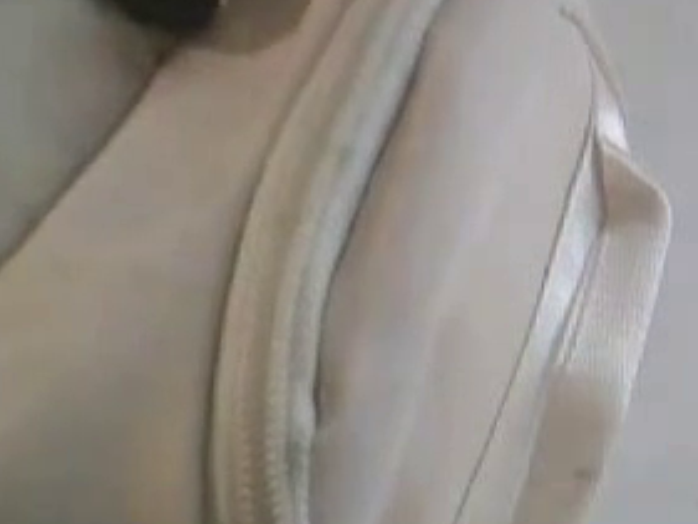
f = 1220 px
(1) Tell me how far into the scene point (580, 423) sits, measured from the camera. Answer in a sentence.
Solution: The distance from the camera to point (580, 423) comes out to 30.2 cm.
(2) Say the depth of point (577, 361). Answer in a sentence.
Solution: Measured from the camera, point (577, 361) is 30.4 cm away.
(3) Estimate how far from the lens point (532, 401) is. Answer in a sentence.
Solution: The distance from the camera to point (532, 401) is 29.7 cm.
(4) What depth does the camera see point (659, 189) at? Answer in a sentence.
Solution: The photo places point (659, 189) at a depth of 33.0 cm.
(5) If I'm looking through this camera, how far away is point (505, 505)? Answer in a sentence.
Solution: Point (505, 505) sits 29.2 cm from the camera.
(6) How far back from the lens is point (557, 239)? Answer in a sentence.
Solution: The camera is separated from point (557, 239) by 31.0 cm.
(7) What's the range from the camera to point (644, 522)? Answer in a sentence.
Solution: The estimated depth of point (644, 522) from the camera is 32.1 cm.
